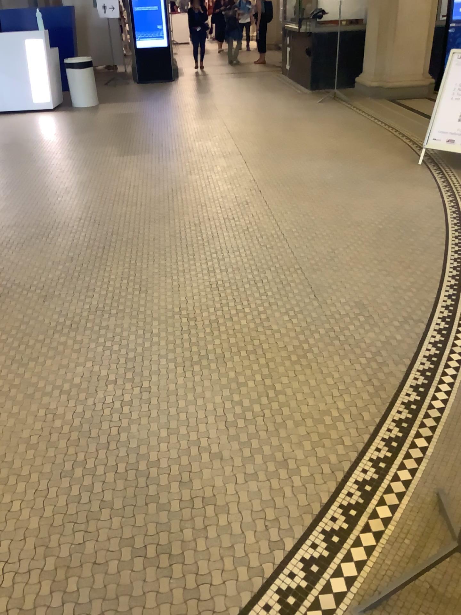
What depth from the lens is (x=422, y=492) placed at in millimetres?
1756

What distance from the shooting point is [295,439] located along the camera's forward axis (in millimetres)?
1997

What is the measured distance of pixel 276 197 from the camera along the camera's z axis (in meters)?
4.40

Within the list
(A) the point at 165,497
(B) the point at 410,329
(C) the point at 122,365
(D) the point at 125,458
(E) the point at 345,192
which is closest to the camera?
(A) the point at 165,497

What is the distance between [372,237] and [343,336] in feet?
4.16

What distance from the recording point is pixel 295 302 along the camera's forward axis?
290 cm

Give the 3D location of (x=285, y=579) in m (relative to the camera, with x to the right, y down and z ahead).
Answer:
(0.17, 0.83, 1.52)

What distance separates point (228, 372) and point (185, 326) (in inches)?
18.0

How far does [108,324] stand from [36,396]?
1.98 ft

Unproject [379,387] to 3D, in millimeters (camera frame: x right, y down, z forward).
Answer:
(661, 379, 2248)

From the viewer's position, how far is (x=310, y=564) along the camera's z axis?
1554 millimetres

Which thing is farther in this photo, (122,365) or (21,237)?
(21,237)

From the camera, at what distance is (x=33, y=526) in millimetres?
1707

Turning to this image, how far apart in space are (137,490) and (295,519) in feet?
1.85

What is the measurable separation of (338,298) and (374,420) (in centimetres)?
99

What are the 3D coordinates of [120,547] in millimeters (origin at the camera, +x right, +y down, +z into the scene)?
(-349, 787, 1625)

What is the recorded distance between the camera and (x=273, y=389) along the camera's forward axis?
7.41 feet

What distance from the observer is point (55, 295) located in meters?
3.06

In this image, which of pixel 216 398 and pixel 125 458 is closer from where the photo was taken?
pixel 125 458

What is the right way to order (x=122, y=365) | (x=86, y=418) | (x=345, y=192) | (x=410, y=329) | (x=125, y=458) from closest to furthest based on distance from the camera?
1. (x=125, y=458)
2. (x=86, y=418)
3. (x=122, y=365)
4. (x=410, y=329)
5. (x=345, y=192)

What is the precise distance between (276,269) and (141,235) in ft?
3.71

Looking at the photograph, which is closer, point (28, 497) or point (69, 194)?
point (28, 497)

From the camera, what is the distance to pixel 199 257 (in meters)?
3.45
